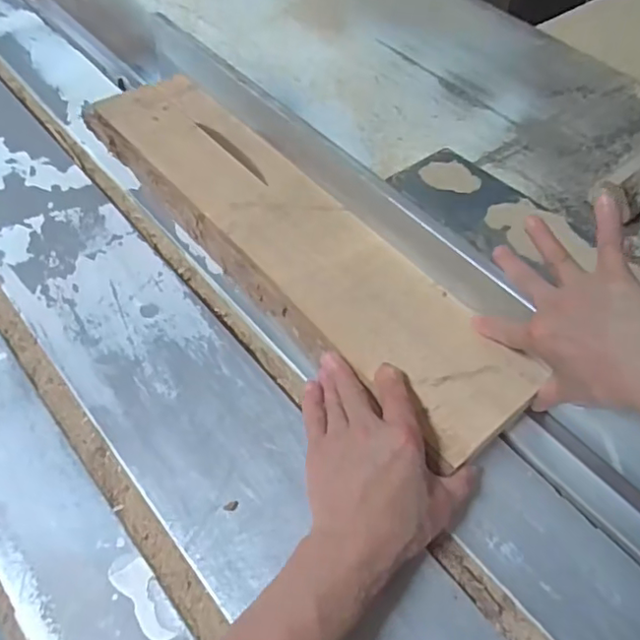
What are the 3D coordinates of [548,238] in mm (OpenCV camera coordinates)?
(178, -63, 443)

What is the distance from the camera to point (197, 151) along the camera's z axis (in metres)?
0.611

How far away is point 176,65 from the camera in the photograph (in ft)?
2.246

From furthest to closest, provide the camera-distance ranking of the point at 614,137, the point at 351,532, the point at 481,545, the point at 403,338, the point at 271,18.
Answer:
1. the point at 271,18
2. the point at 614,137
3. the point at 403,338
4. the point at 481,545
5. the point at 351,532

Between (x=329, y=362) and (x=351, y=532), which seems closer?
(x=351, y=532)

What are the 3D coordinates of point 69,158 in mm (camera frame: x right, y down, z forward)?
(-289, -187, 658)

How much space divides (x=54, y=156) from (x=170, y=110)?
5.68 inches

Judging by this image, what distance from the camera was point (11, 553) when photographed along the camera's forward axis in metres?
0.399

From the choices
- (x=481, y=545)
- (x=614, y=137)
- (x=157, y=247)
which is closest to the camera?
(x=481, y=545)

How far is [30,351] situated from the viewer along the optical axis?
502mm

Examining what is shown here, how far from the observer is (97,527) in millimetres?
412

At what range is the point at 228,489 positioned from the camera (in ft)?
1.430

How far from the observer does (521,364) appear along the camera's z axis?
47.1 centimetres

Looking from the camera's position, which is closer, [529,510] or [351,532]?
[351,532]

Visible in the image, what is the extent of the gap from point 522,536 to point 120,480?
30.6 cm

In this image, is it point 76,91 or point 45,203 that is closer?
point 45,203

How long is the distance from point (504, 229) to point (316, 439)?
28.5cm

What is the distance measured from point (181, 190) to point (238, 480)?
29.5 centimetres

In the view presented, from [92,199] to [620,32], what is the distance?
32.55 inches

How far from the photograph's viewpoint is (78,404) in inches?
18.61

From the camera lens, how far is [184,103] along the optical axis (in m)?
0.664

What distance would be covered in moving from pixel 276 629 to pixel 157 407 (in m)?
0.219

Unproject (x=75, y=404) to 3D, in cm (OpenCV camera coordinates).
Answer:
(-20.3, 7.0, 47.3)
